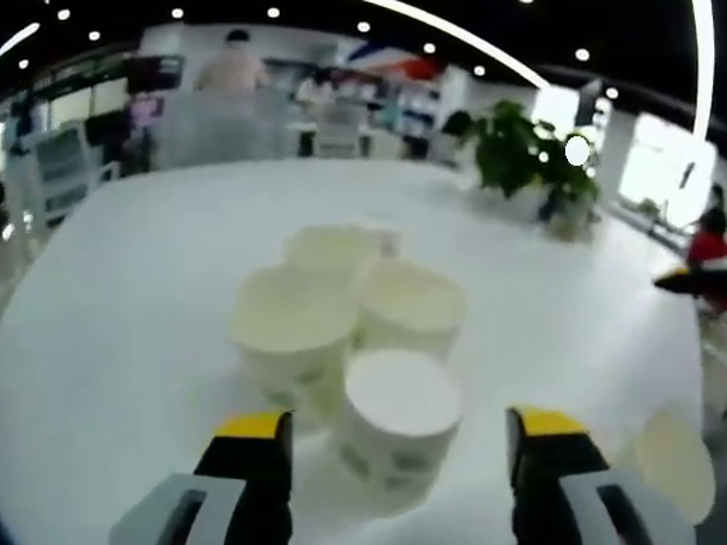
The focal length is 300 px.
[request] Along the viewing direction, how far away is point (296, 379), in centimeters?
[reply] 13.8 centimeters, roughly.
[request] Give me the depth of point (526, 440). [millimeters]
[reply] The depth is 68 millimeters.
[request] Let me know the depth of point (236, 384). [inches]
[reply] It's roughly 7.6 inches from the lens.
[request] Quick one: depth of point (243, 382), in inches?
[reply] Around 7.7 inches.
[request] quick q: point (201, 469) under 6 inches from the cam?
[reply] Yes.
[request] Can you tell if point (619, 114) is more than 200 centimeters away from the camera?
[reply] Yes.
